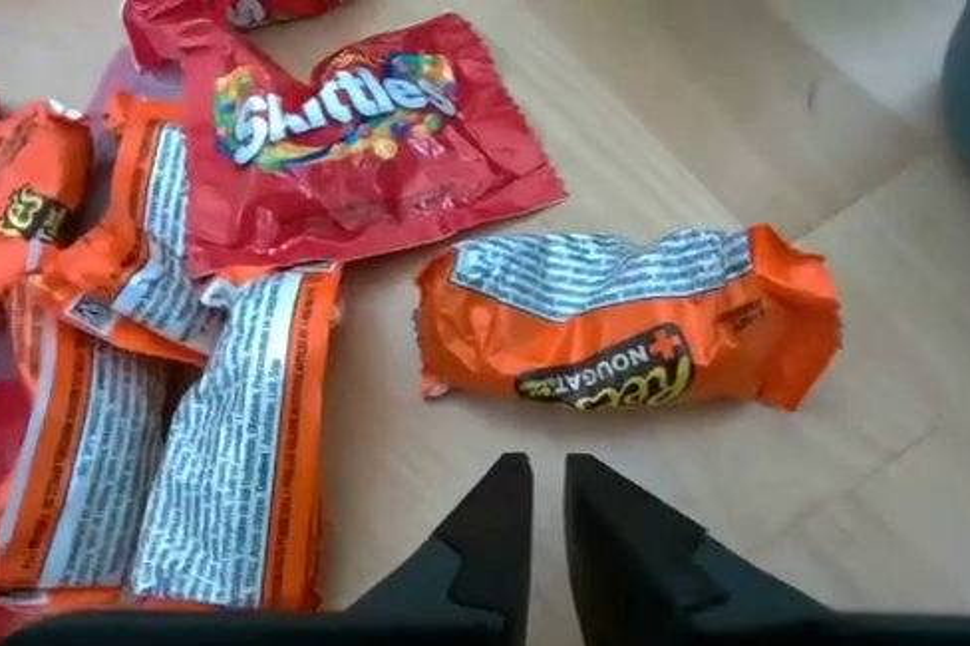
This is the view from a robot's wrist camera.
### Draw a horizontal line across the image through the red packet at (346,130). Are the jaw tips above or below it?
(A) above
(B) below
B

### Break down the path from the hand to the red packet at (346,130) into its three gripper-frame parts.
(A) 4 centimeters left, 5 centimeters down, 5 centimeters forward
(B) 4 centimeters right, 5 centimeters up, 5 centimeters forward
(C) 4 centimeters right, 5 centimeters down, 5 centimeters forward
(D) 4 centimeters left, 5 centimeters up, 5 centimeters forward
D

